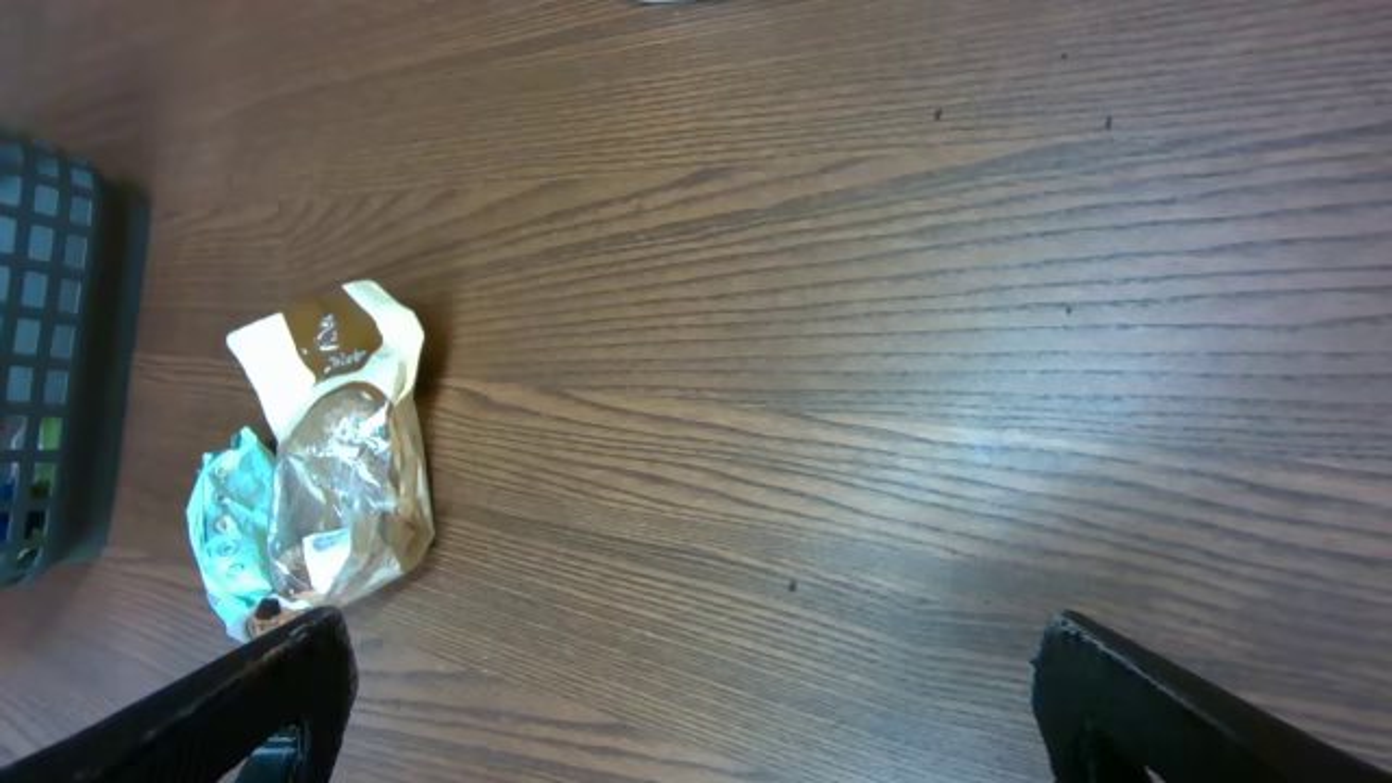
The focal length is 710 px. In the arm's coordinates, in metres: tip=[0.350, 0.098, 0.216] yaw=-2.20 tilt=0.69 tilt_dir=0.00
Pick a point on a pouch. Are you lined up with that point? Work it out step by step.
Pouch: pixel (338, 470)
Spot straight below the gripper: (924, 525)
Gap right in the image: about -0.301 m
Gap up in the image: about 0.021 m
Image right, in the arm's axes = (cos(yaw), sin(yaw)) = (cos(-2.20), sin(-2.20)) = (-0.589, -0.808)
Image up, in the arm's axes = (-sin(yaw), cos(yaw)) = (0.808, -0.589)
Move = gap right * image right + gap up * image up = -0.301 * (-0.589, -0.808) + 0.021 * (0.808, -0.589) = (0.194, 0.231) m
Target = tip + move = (0.350, 0.098) + (0.194, 0.231) = (0.544, 0.329) m
Length of the move = sqrt(0.194^2 + 0.231^2) = 0.302 m
Lined up (within 0.02 m)? 0.302 >= 0.02, so no
